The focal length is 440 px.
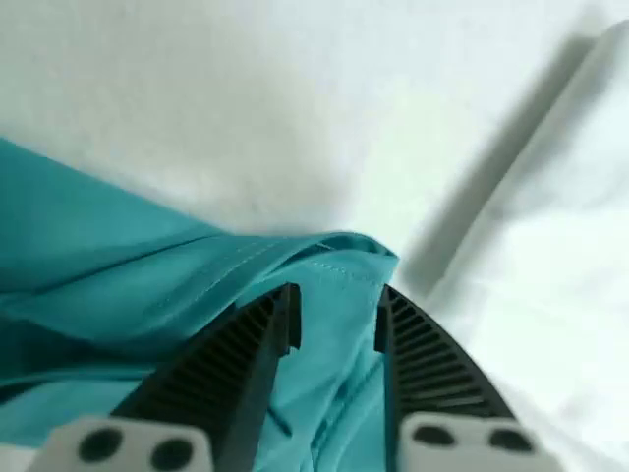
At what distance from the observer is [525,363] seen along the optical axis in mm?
162

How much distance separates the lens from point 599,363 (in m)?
0.16

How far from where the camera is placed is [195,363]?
9.6 centimetres

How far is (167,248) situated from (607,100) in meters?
0.16

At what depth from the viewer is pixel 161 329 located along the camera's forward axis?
0.15 m

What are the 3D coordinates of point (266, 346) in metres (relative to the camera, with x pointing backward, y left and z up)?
(-0.108, 0.014, -0.027)

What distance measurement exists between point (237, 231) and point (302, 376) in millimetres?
59

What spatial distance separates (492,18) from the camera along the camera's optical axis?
156mm

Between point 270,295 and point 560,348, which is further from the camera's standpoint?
point 560,348

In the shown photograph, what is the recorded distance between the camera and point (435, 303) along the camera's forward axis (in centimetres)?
16.4

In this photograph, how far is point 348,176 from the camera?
0.17 m

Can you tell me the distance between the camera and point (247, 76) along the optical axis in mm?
157

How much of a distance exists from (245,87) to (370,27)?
0.158ft

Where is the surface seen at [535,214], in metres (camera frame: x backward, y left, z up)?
(-0.152, -0.072, 0.007)

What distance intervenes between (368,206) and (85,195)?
102 mm

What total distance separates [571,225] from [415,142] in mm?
61

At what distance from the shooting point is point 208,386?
90 millimetres

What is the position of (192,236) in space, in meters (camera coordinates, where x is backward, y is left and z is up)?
(-0.161, 0.048, 0.000)

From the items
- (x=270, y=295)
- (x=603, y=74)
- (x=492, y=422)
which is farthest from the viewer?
(x=603, y=74)

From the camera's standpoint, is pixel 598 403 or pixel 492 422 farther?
pixel 598 403

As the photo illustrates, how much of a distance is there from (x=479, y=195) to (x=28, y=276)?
0.537 ft

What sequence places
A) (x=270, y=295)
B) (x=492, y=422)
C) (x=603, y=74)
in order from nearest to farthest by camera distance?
(x=492, y=422) → (x=270, y=295) → (x=603, y=74)

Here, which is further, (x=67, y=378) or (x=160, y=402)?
(x=67, y=378)
